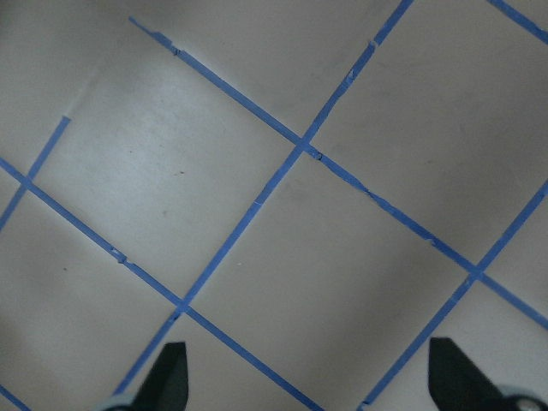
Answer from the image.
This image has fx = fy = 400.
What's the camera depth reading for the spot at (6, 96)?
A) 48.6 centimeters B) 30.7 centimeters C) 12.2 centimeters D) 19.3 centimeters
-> A
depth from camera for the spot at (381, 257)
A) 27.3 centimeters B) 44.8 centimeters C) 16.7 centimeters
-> B
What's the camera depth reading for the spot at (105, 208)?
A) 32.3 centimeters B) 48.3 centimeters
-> B
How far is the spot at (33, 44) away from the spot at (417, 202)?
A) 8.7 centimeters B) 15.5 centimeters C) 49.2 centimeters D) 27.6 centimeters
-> C
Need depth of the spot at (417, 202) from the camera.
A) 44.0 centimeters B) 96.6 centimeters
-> A
